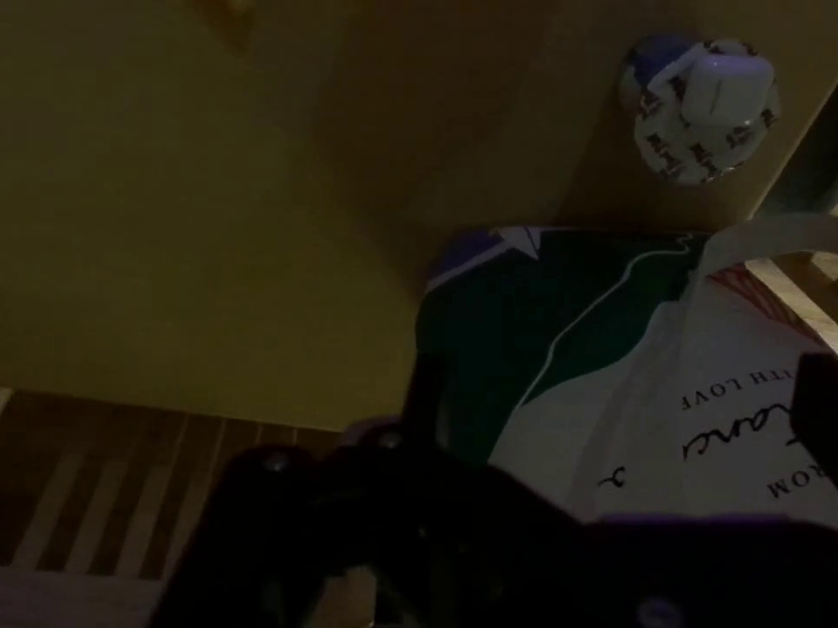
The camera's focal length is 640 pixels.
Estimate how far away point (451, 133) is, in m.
0.487
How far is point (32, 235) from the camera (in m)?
0.488
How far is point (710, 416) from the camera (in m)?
0.352
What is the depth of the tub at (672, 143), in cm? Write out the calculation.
Real size ≈ 9.5 cm
Edges: (692, 185), (703, 41)
Size in pixels = √((703 − 692)² + (185 − 41)²) = 144 px
Distance from the camera = focal length × real size ÷ size in pixels = 640 × 9.5 ÷ 144 = 42.2 cm
